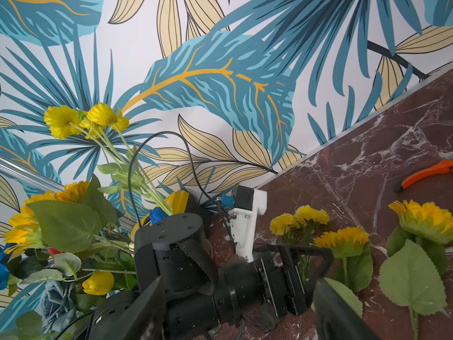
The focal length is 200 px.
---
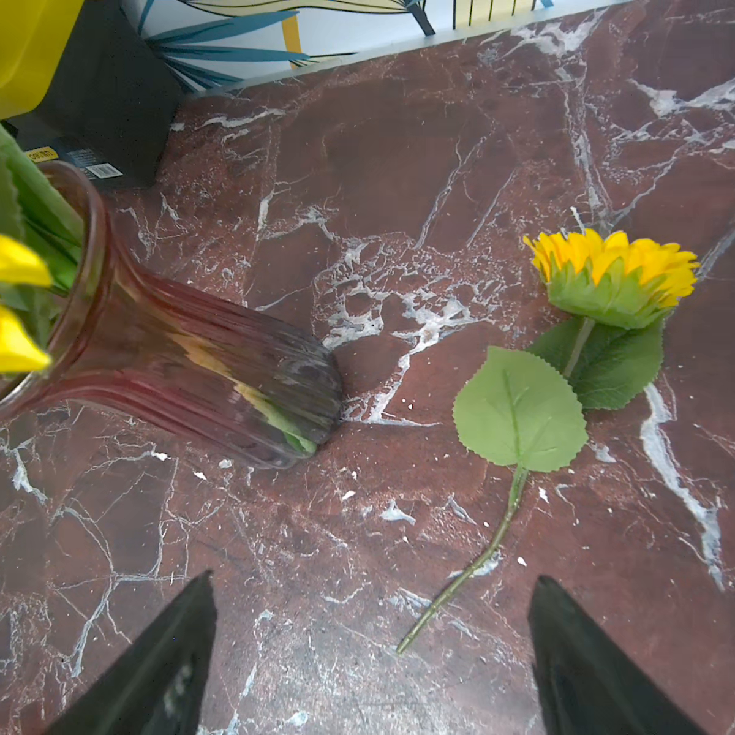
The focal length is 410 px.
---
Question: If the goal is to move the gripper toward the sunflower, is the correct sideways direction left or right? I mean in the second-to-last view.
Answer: right

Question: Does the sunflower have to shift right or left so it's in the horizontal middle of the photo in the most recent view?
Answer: left

